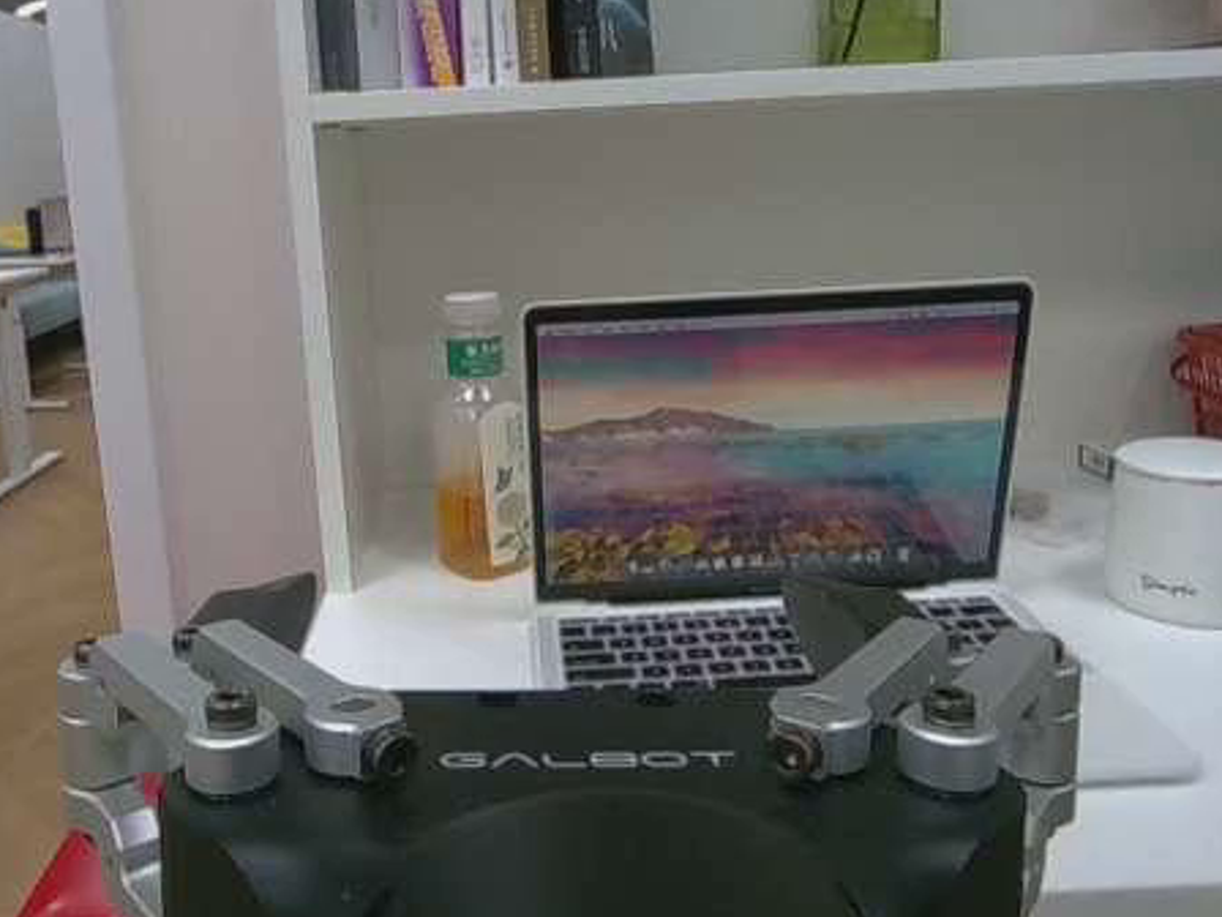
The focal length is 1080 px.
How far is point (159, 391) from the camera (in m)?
1.00
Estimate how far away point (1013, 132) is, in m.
0.94
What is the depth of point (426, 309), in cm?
96.8
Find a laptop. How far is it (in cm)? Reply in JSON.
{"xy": [781, 473], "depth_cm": 66.4}
